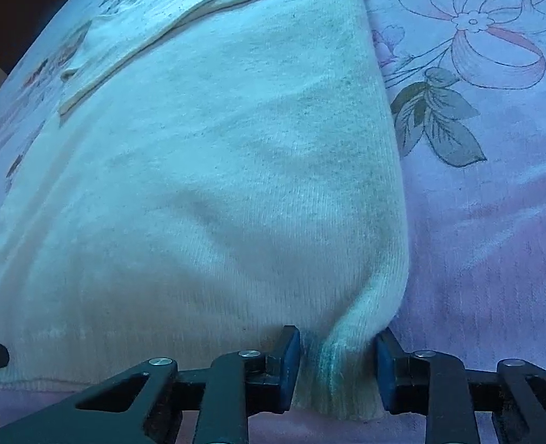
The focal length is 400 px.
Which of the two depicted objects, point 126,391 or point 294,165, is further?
point 294,165

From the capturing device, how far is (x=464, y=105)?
15.6 cm

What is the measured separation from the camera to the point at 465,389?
0.235ft

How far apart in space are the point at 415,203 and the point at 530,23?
127 mm

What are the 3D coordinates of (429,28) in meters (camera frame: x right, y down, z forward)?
(0.082, -0.108, 0.192)

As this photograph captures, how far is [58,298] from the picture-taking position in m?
0.223

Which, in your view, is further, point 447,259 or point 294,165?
point 294,165

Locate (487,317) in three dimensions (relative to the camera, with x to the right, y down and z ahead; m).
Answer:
(0.069, 0.031, 0.116)

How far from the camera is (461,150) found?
0.147 meters

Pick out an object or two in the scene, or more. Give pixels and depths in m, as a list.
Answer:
- sweater (207, 168): 0.208 m

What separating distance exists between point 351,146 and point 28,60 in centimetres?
110.3

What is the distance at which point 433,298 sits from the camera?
128mm

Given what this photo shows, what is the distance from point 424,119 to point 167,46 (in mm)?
274

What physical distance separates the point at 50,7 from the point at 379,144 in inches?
100.95

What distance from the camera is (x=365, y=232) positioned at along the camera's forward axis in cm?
14.7

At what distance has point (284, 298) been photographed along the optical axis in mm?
153

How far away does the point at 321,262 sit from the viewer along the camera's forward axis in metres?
0.150

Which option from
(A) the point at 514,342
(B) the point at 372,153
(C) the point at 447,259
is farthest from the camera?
(B) the point at 372,153
